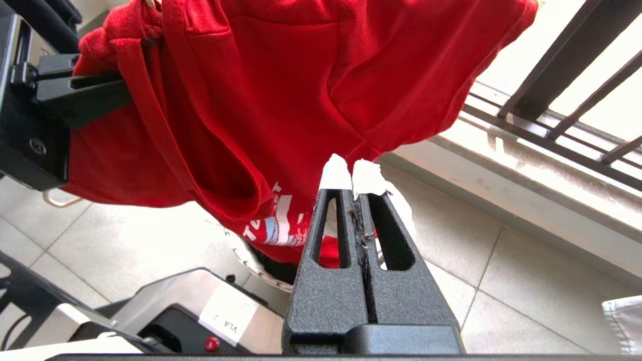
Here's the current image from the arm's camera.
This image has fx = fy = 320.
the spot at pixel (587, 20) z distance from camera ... 59 centimeters
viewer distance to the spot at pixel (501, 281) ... 96 centimeters
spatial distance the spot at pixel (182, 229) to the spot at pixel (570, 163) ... 113 centimeters
